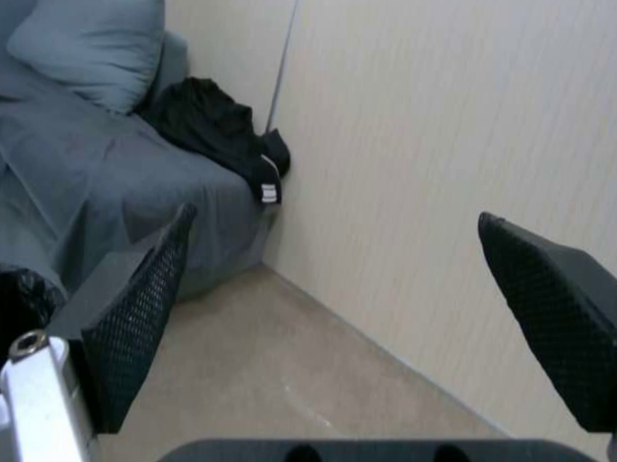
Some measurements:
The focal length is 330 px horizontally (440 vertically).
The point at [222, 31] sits 1.354 meters from the camera.
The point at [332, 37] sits 1.159 meters from the camera.
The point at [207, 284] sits 1.022 meters from the camera.
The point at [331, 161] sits 1.187 meters from the camera.
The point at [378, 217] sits 1.121 meters from the camera.
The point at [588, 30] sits 0.849 meters from the camera.
